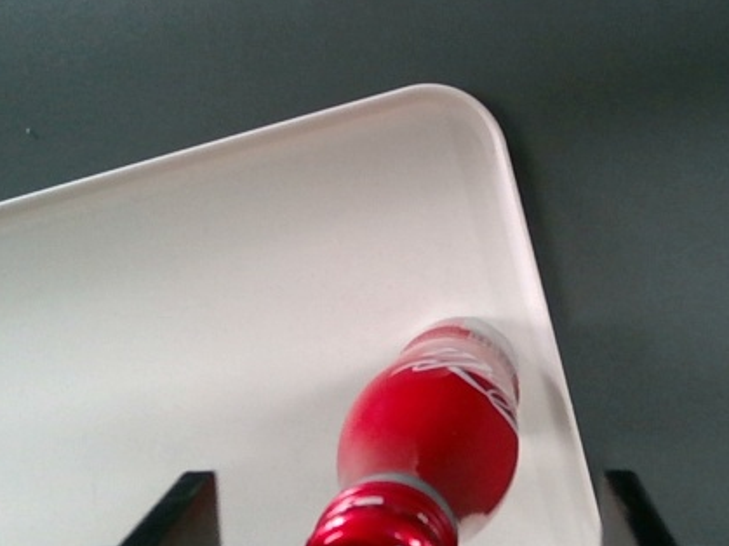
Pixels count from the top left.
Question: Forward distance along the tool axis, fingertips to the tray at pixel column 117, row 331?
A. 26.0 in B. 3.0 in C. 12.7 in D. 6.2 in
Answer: D

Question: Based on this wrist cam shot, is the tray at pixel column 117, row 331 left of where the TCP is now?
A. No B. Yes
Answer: B

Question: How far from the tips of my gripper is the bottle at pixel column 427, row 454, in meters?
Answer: 0.012 m

